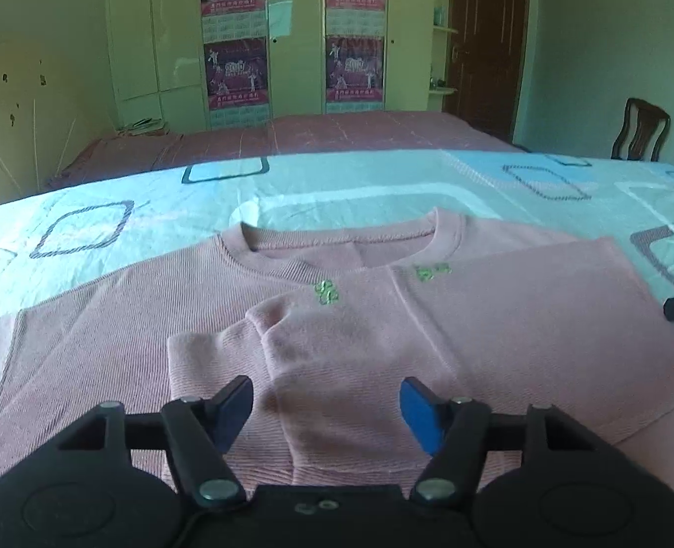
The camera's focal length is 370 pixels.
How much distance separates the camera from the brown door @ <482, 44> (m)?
2.6

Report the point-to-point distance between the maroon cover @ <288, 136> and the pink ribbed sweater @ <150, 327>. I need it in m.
1.3

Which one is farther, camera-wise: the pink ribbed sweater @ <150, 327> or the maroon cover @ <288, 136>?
maroon cover

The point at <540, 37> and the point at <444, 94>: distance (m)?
1.3

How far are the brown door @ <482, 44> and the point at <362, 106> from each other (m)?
1.4

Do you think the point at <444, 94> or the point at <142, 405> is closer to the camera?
point at <142, 405>

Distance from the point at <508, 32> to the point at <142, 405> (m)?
3.6

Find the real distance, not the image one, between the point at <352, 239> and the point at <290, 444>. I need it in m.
0.2

